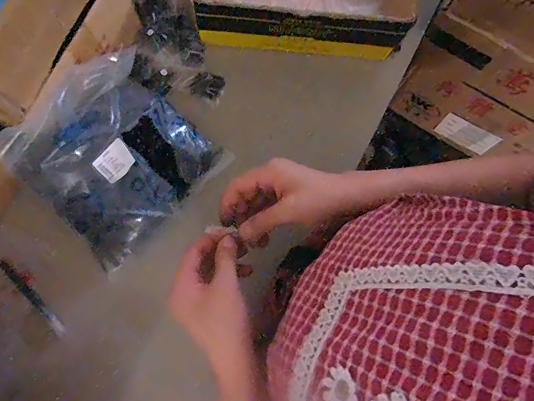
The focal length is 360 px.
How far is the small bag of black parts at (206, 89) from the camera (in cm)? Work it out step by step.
Endpoints: (187, 81), (222, 93)
Real size ≈ 5.6 cm
Apparent size = sqrt((222 - 187)^2 + (93 - 81)^2) = 37 px
Depth = focal length * real size / apparent size = 360 * 5.6 / 37 = 54.5 cm
